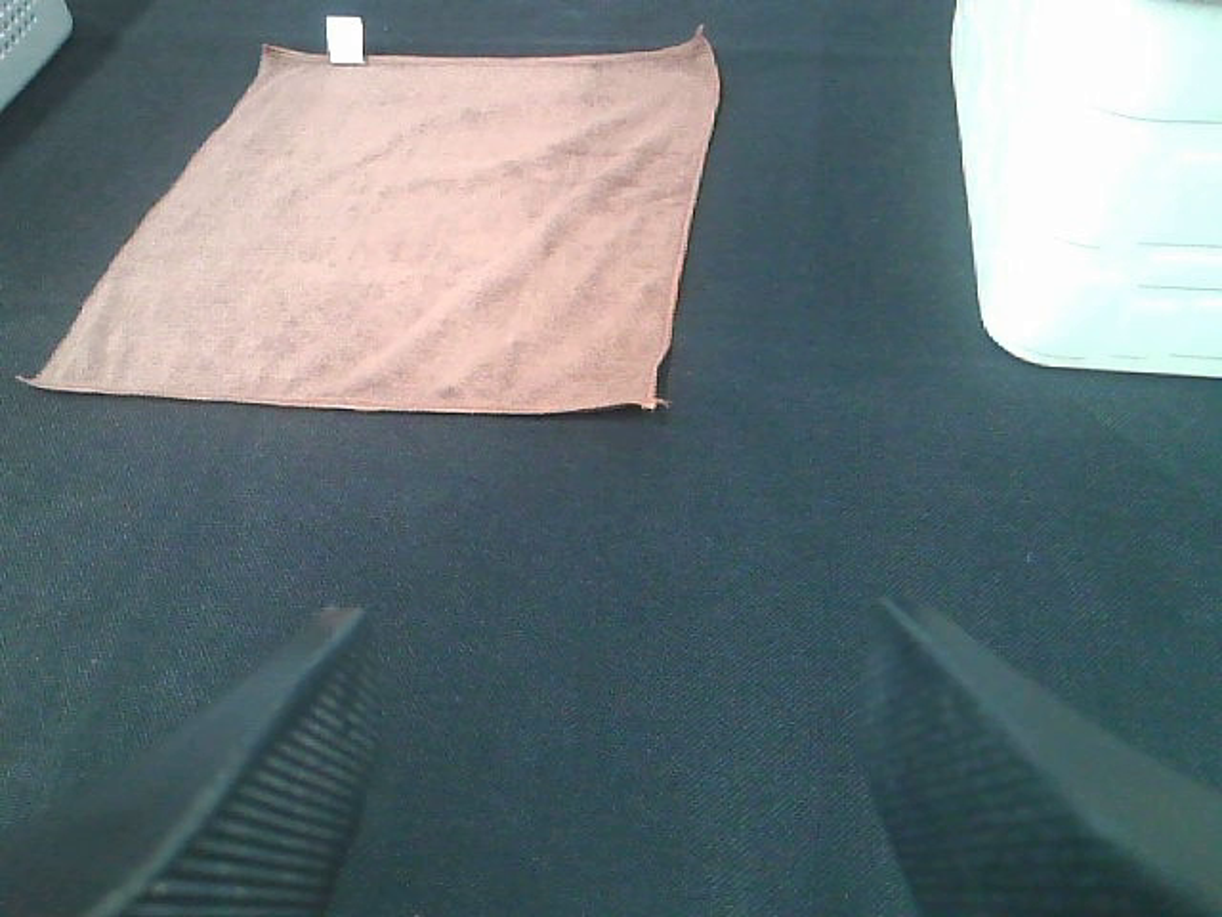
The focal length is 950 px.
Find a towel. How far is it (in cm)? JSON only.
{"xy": [401, 234], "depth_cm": 55.8}
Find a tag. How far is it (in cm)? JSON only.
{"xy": [346, 29], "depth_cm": 69.4}
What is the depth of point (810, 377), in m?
0.471
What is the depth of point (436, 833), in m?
0.345
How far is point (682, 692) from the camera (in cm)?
37.3
